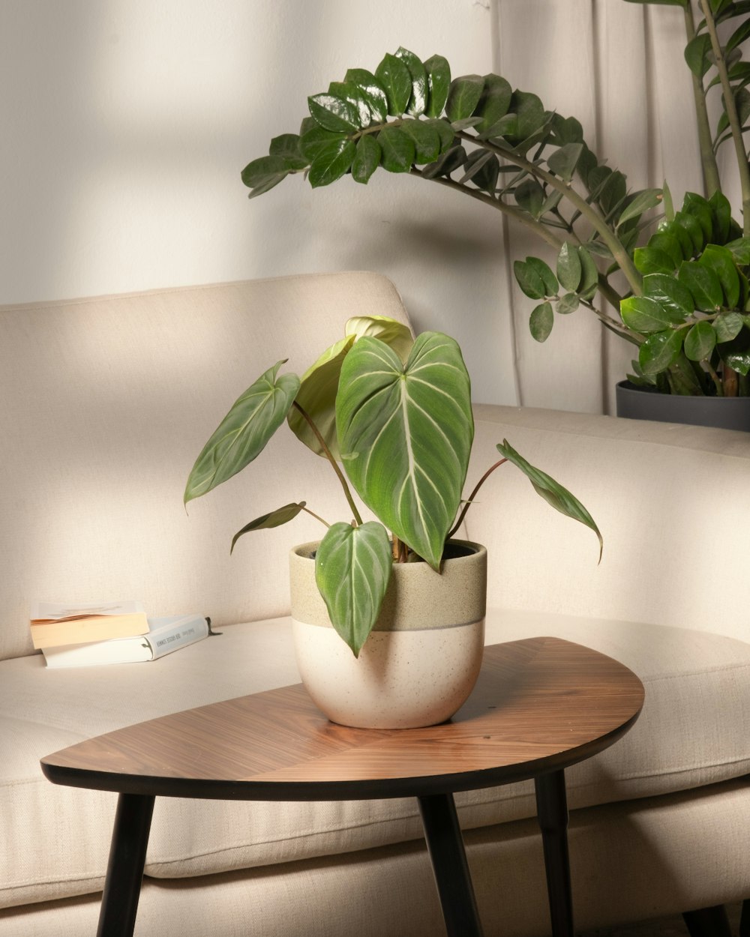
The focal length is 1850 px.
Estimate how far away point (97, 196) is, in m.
3.57
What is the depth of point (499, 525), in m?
3.21
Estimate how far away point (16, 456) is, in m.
2.99
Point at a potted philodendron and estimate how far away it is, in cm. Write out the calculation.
Location: (409, 533)
Opposite edges: (351, 319), (407, 724)
Apparent size = √((407 - 351)² + (724 - 319)²) = 409 px
Physical size ≈ 44.2 cm
Distance = focal length × physical size / apparent size = 1850 × 44.2 / 409 = 199.9 cm
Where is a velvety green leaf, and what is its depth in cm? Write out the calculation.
Location: (408, 437)
Opposite edges: (383, 343), (434, 568)
Apparent size = √((434 - 383)² + (568 - 343)²) = 231 px
Physical size ≈ 24.3 cm
Distance = focal length × physical size / apparent size = 1850 × 24.3 / 231 = 194.6 cm
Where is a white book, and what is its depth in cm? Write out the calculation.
Location: (134, 645)
Opposite edges: (46, 662), (209, 626)
Apparent size = √((209 - 46)² + (662 - 626)²) = 167 px
Physical size ≈ 25.6 cm
Distance = focal length × physical size / apparent size = 1850 × 25.6 / 167 = 283.6 cm
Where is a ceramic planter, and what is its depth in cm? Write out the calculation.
Location: (397, 645)
Opposite edges: (301, 675), (483, 614)
Apparent size = √((483 - 301)² + (675 - 614)²) = 192 px
Physical size ≈ 21.1 cm
Distance = focal length × physical size / apparent size = 1850 × 21.1 / 192 = 203.3 cm
